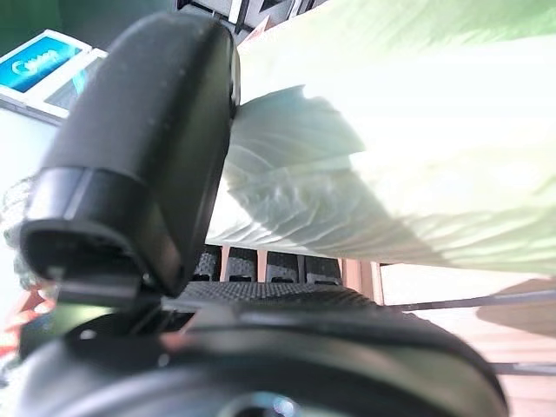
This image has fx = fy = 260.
The distance between the lens and the spot at pixel x=84, y=326 is 0.049 m.
The distance between the lens and the spot at pixel x=79, y=306 is 0.049 m.
The distance between the lens and the spot at pixel x=101, y=304 is 0.049 m.
